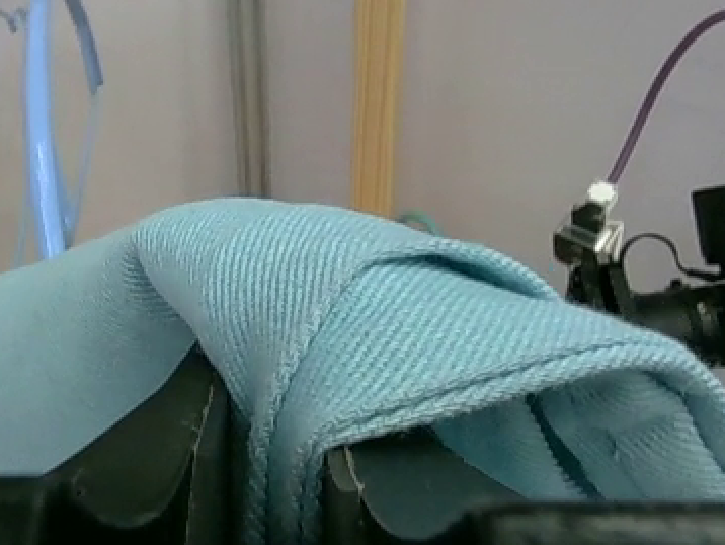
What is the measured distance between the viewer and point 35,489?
0.036 metres

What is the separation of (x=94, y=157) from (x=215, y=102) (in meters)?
0.184

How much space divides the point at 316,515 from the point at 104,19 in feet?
2.483

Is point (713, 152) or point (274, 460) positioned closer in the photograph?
point (274, 460)

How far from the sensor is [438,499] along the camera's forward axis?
0.073 meters

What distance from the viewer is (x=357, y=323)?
0.101 meters

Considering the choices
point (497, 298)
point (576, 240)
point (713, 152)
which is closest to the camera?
point (497, 298)

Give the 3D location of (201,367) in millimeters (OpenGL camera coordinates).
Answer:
(-24, -14, -114)

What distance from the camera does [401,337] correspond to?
99mm

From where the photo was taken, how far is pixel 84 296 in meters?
0.146

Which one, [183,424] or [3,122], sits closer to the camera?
[183,424]

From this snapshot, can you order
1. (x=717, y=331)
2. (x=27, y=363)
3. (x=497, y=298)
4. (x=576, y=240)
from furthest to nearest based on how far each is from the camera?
1. (x=576, y=240)
2. (x=717, y=331)
3. (x=27, y=363)
4. (x=497, y=298)

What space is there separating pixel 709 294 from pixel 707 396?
18.41 inches

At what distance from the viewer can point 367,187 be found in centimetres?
81.9

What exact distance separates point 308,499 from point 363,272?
0.033 meters

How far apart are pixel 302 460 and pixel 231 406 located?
0.019 meters

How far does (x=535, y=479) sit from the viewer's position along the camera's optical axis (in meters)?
0.124

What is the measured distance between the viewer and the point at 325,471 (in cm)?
8.4

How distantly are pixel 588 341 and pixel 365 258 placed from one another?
0.099 feet

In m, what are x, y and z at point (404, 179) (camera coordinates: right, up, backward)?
(0.044, 0.103, -0.877)

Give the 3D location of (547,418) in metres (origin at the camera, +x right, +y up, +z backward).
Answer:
(0.028, -0.022, -0.125)

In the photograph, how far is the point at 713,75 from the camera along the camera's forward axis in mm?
659

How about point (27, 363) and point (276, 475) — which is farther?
point (27, 363)
